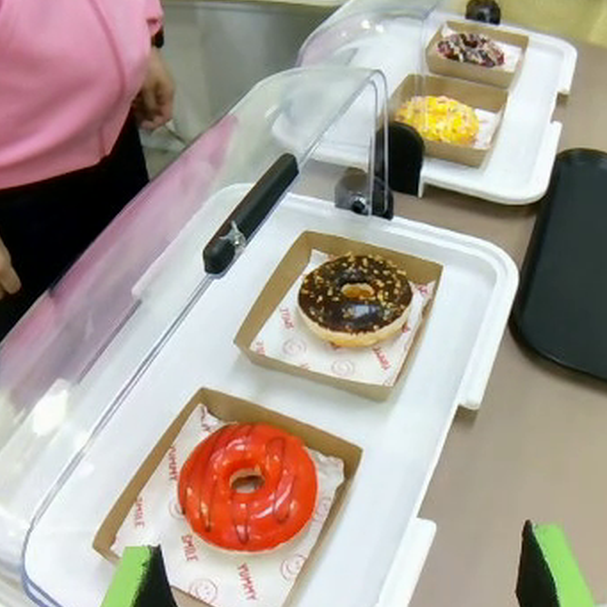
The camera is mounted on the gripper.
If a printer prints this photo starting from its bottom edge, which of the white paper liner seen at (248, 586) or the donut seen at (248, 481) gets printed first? the white paper liner
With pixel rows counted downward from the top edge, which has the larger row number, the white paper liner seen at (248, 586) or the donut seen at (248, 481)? the white paper liner
